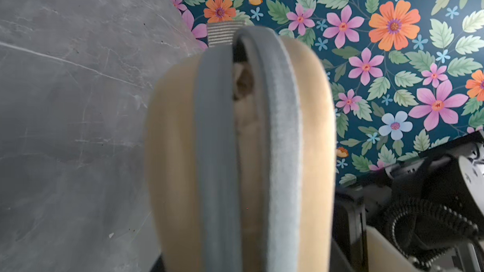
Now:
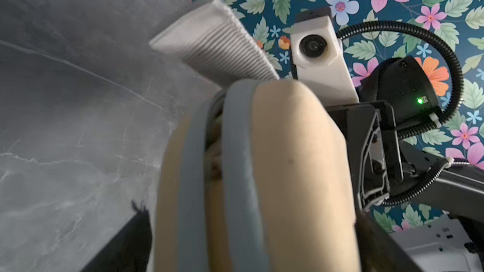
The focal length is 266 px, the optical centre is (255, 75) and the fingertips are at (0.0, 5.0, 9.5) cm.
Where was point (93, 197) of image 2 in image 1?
[54, 189]
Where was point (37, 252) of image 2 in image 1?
out of view
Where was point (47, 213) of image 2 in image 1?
out of view
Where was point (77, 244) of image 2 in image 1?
[41, 241]
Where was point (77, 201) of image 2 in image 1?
[34, 197]
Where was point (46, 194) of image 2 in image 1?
out of view
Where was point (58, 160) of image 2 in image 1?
[1, 156]
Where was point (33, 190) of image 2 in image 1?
out of view
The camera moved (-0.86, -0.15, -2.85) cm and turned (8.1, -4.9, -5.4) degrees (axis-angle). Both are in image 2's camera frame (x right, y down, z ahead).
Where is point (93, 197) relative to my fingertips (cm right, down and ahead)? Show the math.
In image 1: (54, 189)
Lens distortion: small
Corrected for the turn = (54, 189) rotated by (-8.1, 4.9, 5.4) degrees = (65, 209)
Disparity in x = 65 − 93 = -28 px
Pixels from centre = 65 − 255 = -190 px
Depth = (focal length × move right − pixels from centre × move ahead) / disparity = (266 × (-0.86) − (-190) × (-2.85)) / (-28) = (-228.76 − 541.5) / (-28) = -770.26 / (-28) = 27.5 cm
Right of the camera ≈ -16.7 cm
Down from the camera ≈ 11.9 cm
Offset = (right, down, depth) − fingertips = (-16.7, 11.9, 27.5) − (0.0, 5.0, 9.5) = (-16.7, 6.9, 18.0) cm
Between the fingers? no
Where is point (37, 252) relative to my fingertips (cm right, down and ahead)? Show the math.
In image 1: out of view, so can't triangulate
Estimated depth ≈ 22.5 cm
Right of the camera ≈ -18.5 cm
Down from the camera ≈ 14.1 cm
Offset = (right, down, depth) − fingertips = (-18.5, 14.1, 22.5) − (0.0, 5.0, 9.5) = (-18.5, 9.1, 13.0) cm
Between the fingers? no
